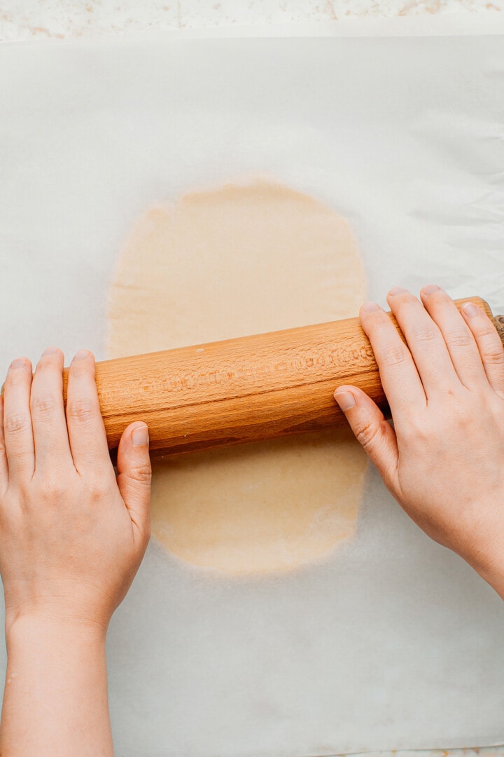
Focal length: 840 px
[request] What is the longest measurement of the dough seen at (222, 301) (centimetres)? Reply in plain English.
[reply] I'd say 23 centimetres.
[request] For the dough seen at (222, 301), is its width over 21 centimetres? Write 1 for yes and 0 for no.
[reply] 0
